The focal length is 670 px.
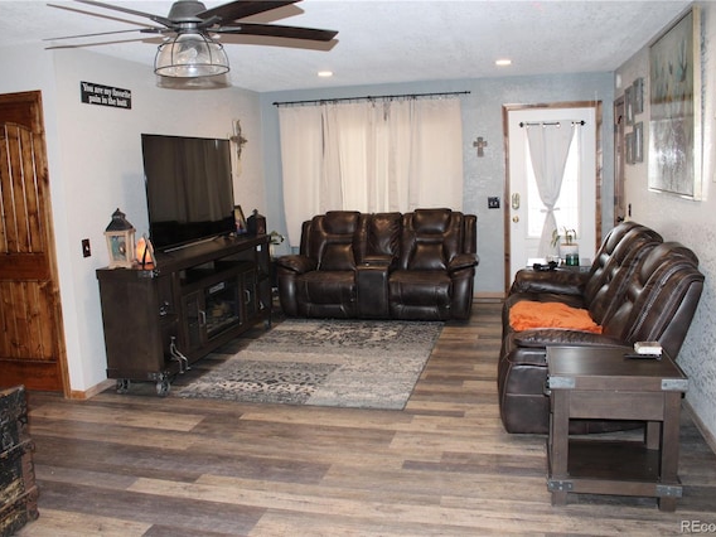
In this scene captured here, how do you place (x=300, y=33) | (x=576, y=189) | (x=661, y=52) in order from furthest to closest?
(x=576, y=189) > (x=661, y=52) > (x=300, y=33)

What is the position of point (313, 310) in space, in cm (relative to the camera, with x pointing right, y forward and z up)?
(-44, 658, -41)

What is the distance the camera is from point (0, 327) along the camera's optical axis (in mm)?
4727

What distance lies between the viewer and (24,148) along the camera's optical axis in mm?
4442

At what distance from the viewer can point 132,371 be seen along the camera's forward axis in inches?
181

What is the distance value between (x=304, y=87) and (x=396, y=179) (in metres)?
1.41

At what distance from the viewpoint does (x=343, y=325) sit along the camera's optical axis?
634cm

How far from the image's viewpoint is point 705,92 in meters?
3.51

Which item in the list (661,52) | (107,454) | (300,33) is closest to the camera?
(300,33)

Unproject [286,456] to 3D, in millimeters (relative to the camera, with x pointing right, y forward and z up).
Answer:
(-376, 3540, -995)

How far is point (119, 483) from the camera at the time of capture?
333cm

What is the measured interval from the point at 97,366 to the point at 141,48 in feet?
7.29

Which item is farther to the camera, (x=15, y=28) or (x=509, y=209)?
(x=509, y=209)

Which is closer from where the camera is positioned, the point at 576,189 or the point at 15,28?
the point at 15,28

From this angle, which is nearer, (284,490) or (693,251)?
(284,490)

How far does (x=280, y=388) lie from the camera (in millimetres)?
4599

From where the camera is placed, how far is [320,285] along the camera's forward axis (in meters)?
6.46

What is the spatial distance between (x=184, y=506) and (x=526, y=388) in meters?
1.78

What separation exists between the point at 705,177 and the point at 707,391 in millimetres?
1128

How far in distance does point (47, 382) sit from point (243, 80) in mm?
3361

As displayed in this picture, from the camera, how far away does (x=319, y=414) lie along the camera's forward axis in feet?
13.6

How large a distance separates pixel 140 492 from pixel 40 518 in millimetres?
436

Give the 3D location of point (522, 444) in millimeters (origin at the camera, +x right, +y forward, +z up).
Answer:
(874, 3559, -934)
